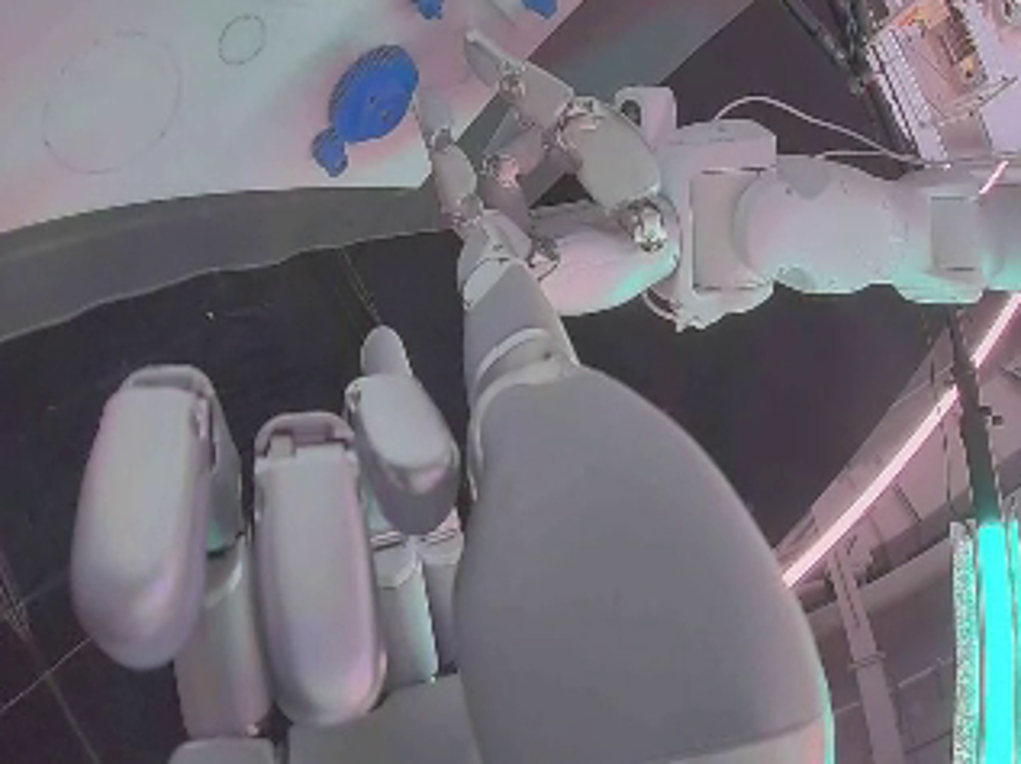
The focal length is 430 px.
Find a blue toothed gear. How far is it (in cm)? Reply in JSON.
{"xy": [375, 91], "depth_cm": 22.6}
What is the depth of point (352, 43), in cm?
20.1
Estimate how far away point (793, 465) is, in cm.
113.5
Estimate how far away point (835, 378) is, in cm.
110.4
